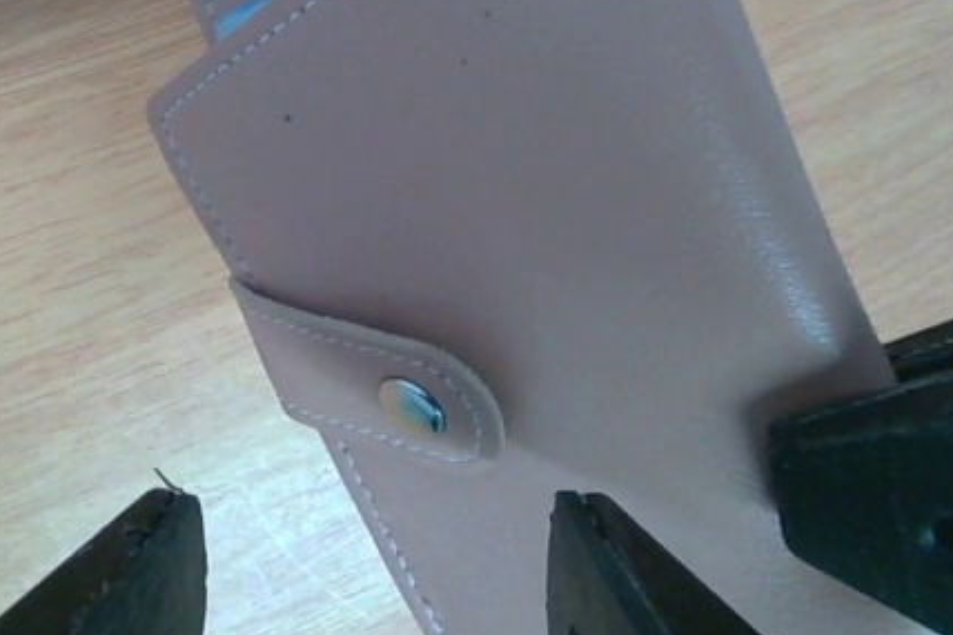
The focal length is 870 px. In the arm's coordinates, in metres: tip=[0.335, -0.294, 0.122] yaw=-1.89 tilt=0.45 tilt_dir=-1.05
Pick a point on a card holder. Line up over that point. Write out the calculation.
Card holder: pixel (475, 137)
Going straight down, the gripper lands at: (305, 432)
Gap right in the picture ≈ 0.011 m
Gap up in the picture ≈ 0.044 m
Picture right, in the arm's axes = (cos(yaw), sin(yaw)) = (cos(-1.89), sin(-1.89)) = (-0.314, -0.949)
Picture up, in the arm's axes = (-sin(yaw), cos(yaw)) = (0.949, -0.314)
Move = gap right × picture right + gap up × picture up = 0.011 × (-0.314, -0.949) + 0.044 × (0.949, -0.314) = (0.038, -0.024) m
Target = tip + move = (0.335, -0.294) + (0.038, -0.024) = (0.373, -0.318) m
Length of the move = √(0.038² + (-0.024)²) = 0.045 m
Already lined up (within 0.02 m)? 0.045 ≥ 0.02, so no
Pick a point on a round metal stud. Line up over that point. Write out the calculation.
Round metal stud: pixel (410, 404)
Going straight down, the gripper lands at: (305, 432)
Gap right in the picture ≈ 0.010 m
Gap up in the picture ≈ 0.009 m
Picture right, in the arm's axes = (cos(yaw), sin(yaw)) = (cos(-1.89), sin(-1.89)) = (-0.314, -0.949)
Picture up, in the arm's axes = (-sin(yaw), cos(yaw)) = (0.949, -0.314)
Move = gap right × picture right + gap up × picture up = 0.010 × (-0.314, -0.949) + 0.009 × (0.949, -0.314) = (0.005, -0.012) m
Target = tip + move = (0.335, -0.294) + (0.005, -0.012) = (0.340, -0.306) m
Length of the move = √(0.005² + (-0.012)²) = 0.013 m
Already lined up (within 0.02 m)? 0.013 < 0.02, so yes
